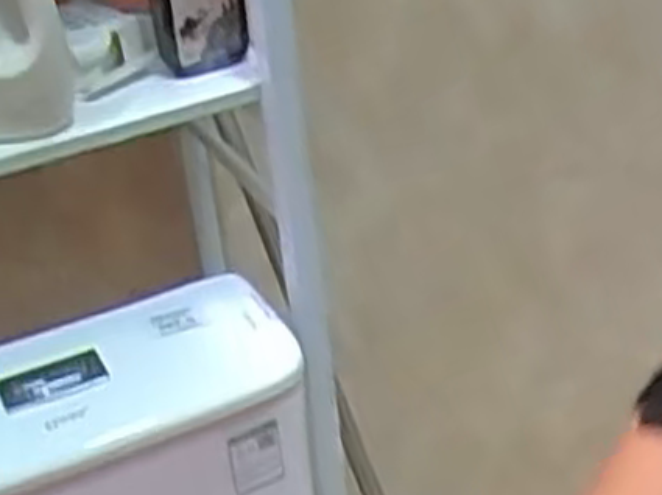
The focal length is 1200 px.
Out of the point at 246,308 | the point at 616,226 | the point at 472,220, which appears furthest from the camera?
the point at 616,226

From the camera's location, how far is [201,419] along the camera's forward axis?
906mm

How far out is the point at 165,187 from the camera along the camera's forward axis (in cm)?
125.5

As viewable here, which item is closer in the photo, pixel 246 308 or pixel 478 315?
pixel 246 308

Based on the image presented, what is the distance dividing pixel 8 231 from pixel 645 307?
0.924m

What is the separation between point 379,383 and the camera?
1.510 meters

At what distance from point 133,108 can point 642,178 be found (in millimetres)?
898

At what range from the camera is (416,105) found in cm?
132.1

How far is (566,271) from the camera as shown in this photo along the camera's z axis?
1605mm

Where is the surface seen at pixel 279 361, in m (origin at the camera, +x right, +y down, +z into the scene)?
(-0.041, 0.090, 0.942)

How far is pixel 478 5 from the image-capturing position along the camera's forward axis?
1.284 meters

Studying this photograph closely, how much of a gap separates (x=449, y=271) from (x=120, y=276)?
1.310 ft

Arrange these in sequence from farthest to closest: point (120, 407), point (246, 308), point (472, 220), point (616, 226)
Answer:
point (616, 226)
point (472, 220)
point (246, 308)
point (120, 407)

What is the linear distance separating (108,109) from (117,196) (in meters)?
0.323

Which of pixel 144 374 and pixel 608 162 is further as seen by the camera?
pixel 608 162

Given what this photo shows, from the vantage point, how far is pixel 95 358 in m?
0.946

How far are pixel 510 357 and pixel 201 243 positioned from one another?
465mm

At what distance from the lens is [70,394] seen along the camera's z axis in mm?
922

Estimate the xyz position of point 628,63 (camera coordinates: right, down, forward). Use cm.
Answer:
(36.3, -22.5, 149.8)

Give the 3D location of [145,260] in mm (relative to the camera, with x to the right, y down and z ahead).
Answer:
(-213, 15, 1373)

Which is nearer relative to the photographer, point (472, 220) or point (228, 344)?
point (228, 344)

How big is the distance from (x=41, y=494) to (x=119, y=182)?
41.0 centimetres

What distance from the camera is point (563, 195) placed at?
60.49 inches
